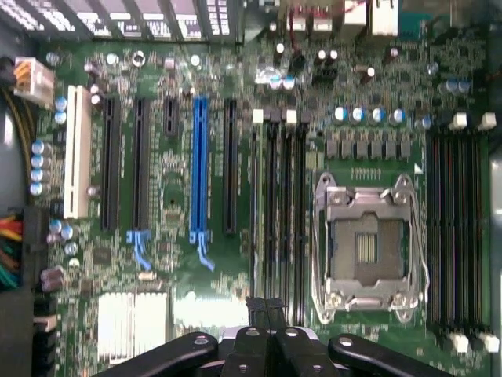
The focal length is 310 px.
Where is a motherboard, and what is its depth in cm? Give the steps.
Pixel: (236, 197)
Opposite edges: (33, 195), (488, 194)
Size in pixels = sqrt((488 - 33)^2 + (195 - 194)^2) = 455 px
True size: about 32.5 cm
Distance = focal length * true size / size in pixels = 310 * 32.5 / 455 = 22.1 cm
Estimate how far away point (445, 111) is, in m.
0.209
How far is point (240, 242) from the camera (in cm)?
21.8
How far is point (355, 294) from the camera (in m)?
0.213
